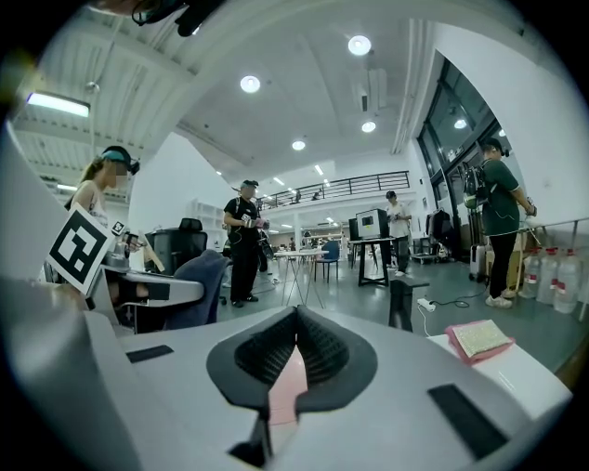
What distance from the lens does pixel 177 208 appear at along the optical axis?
2.442 meters

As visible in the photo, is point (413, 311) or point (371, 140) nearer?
point (413, 311)

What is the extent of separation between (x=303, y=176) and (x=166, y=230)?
557.0 cm

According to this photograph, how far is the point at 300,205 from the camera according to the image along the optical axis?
585.1cm

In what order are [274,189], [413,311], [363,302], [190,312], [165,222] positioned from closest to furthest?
[190,312]
[413,311]
[363,302]
[165,222]
[274,189]

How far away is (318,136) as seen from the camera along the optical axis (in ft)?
15.223

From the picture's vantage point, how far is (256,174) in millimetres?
6453

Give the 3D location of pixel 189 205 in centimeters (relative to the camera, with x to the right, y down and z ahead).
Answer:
(-235.0, -67.5, 272.7)

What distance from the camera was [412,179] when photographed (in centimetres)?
401.6

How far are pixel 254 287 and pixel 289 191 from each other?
4.796 metres

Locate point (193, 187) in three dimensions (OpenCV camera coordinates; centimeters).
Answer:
(-236.0, -113.7, 281.2)

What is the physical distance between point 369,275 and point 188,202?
13.382 feet

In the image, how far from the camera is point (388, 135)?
3.991 metres

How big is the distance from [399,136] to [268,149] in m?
5.086

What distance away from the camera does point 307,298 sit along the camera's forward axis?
1.785m

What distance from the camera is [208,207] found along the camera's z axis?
317.3 cm

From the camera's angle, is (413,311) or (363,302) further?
(363,302)

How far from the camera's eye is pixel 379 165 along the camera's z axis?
478.7 cm

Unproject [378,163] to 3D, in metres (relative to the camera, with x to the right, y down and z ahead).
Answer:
(3.359, -2.927, 4.794)

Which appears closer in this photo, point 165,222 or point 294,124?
point 165,222

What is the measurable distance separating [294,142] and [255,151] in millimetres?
1786

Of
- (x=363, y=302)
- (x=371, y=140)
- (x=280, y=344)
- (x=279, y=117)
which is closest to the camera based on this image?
(x=280, y=344)

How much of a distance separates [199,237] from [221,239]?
5.899 feet
